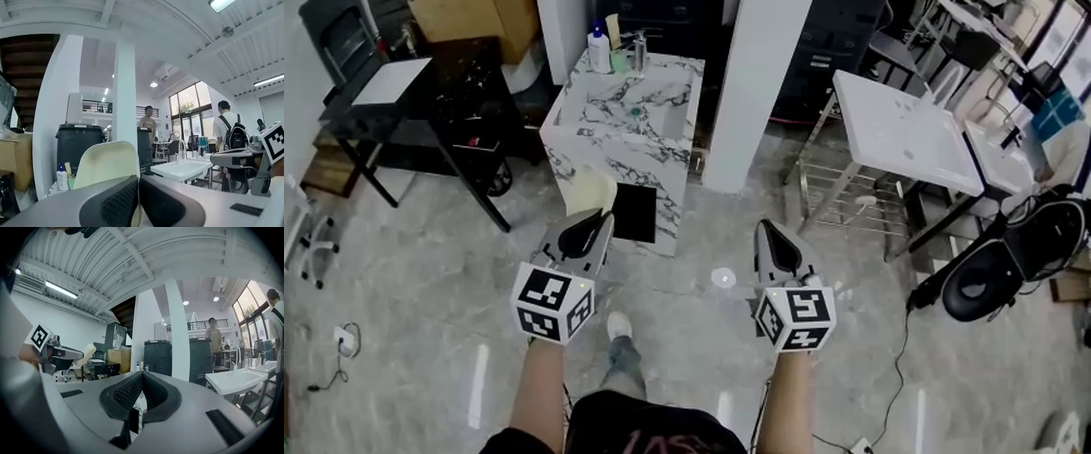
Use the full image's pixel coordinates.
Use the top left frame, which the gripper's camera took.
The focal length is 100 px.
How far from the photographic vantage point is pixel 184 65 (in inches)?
87.03

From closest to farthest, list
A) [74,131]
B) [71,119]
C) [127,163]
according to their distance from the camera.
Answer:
[127,163], [74,131], [71,119]

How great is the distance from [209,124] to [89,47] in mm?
6785

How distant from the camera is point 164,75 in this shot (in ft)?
18.765

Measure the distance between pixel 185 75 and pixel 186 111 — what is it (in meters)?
2.254

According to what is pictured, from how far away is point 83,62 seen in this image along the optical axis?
385.8 centimetres

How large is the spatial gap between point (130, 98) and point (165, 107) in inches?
240.60

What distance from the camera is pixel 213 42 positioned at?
5.217ft

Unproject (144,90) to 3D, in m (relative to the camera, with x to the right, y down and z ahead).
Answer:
(0.134, -1.501, 6.533)

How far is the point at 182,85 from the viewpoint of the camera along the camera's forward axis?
655.8cm

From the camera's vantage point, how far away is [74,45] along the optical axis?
5.444ft

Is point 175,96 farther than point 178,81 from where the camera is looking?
Yes

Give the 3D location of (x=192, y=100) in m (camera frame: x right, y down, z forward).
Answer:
(3.220, -0.881, 6.204)

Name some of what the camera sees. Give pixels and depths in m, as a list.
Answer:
- chair [107, 163]: 0.130 m

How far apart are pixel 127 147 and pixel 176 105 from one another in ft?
23.709

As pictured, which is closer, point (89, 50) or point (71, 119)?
point (71, 119)

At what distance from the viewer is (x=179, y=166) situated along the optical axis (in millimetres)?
1164

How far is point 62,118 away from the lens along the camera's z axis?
1.515 meters
